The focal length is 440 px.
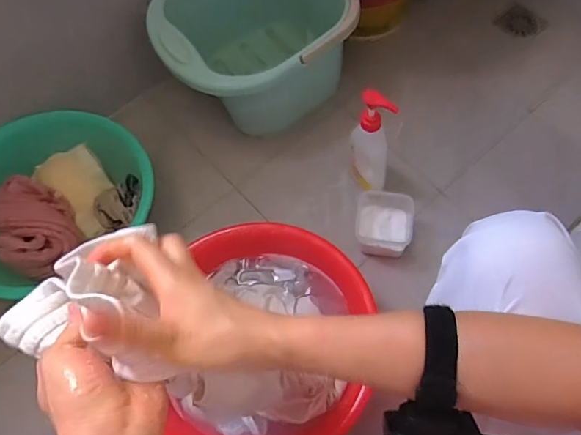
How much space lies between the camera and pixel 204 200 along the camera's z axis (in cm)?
94.4

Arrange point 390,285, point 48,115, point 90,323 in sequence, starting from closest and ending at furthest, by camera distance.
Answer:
point 90,323
point 390,285
point 48,115

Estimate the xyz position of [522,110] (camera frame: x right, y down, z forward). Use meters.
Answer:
(0.531, -0.246, 0.954)

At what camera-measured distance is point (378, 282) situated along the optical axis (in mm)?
843

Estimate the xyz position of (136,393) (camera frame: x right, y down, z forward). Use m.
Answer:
(-0.104, 0.122, 0.317)

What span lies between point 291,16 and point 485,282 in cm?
87.8

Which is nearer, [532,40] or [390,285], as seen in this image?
[390,285]

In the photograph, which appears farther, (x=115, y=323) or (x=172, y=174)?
(x=172, y=174)

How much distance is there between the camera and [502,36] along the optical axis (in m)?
1.041

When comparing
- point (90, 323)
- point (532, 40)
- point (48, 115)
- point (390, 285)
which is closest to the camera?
point (90, 323)

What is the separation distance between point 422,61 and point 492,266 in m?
0.826

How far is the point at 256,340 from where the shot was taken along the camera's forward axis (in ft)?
0.993

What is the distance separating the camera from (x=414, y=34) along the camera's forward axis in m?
1.040

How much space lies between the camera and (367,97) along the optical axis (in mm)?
700

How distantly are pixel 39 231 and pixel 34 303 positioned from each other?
1.819ft

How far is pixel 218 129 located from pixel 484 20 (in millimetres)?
701

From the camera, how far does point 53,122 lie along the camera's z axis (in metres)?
0.943

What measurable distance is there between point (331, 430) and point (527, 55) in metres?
0.951

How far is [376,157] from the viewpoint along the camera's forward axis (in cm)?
79.4

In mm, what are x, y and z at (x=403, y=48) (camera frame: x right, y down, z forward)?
(271, -397, 1036)

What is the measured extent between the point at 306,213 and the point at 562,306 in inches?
23.57

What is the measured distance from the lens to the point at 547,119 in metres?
0.886

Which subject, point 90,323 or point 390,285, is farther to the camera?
point 390,285
